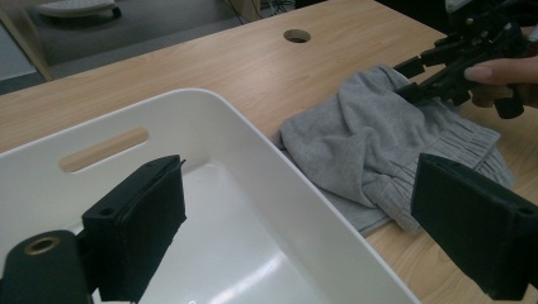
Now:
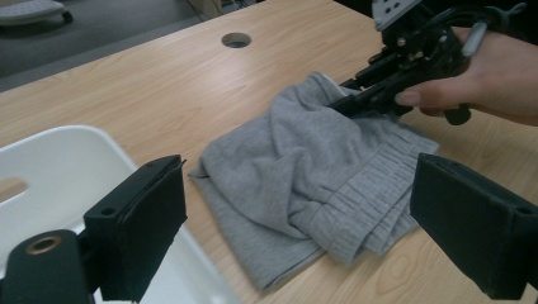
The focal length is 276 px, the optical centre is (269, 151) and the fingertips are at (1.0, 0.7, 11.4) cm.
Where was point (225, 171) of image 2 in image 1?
[299, 145]
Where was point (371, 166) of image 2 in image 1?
[435, 149]
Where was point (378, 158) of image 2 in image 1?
[441, 143]
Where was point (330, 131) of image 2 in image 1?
[393, 116]
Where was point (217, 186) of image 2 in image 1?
[293, 157]
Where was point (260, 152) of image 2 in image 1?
[331, 131]
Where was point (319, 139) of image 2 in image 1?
[384, 123]
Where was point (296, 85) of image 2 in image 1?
[362, 72]
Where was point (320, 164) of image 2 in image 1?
[385, 144]
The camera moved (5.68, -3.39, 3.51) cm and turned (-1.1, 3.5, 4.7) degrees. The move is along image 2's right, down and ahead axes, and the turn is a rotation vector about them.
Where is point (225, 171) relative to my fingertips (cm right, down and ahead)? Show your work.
Match in image 1: (299, 145)
Lens distortion: small
Corrected for the turn = (299, 145) rotated by (1.1, -3.5, -4.7) degrees = (281, 138)
Parallax in x = 281 - 225 = 56 px
Pixels from centre = 281 - 269 = 12 px
Depth = (focal length * move right - pixels from centre * move ahead) / parallax = (276 * 5.68 - 12 * 3.51) / 56 = (1567.68 - 42.12) / 56 = 1525.56 / 56 = 27.2 cm
Right of the camera = (x - centre x) * depth / focal length = (225 - 269) * 27.2 / 276 = -4.3 cm
Down from the camera = (y - centre y) * depth / focal length = (171 - 151) * 27.2 / 276 = 2.0 cm
From the fingertips = (right, down, depth) - fingertips = (-4.3, 2.0, 27.2) - (1.0, 0.7, 11.4) = (-5.3, 1.3, 15.8) cm
Between the fingers? no
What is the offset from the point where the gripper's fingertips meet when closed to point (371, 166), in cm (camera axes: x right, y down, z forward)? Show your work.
Match in image 1: (435, 149)
Lens distortion: small
Corrected for the turn = (435, 149) rotated by (1.1, -3.5, -4.7) degrees = (412, 131)
Parallax in x = 412 - 371 = 41 px
Pixels from centre = 412 - 269 = 143 px
Depth = (focal length * move right - pixels from centre * move ahead) / parallax = (276 * 5.68 - 143 * 3.51) / 41 = (1567.68 - 501.93) / 41 = 1065.75 / 41 = 26.0 cm
Right of the camera = (x - centre x) * depth / focal length = (371 - 269) * 26.0 / 276 = 9.6 cm
Down from the camera = (y - centre y) * depth / focal length = (166 - 151) * 26.0 / 276 = 1.4 cm
From the fingertips = (right, down, depth) - fingertips = (9.6, 1.4, 26.0) - (1.0, 0.7, 11.4) = (8.6, 0.7, 14.6) cm
Between the fingers? no
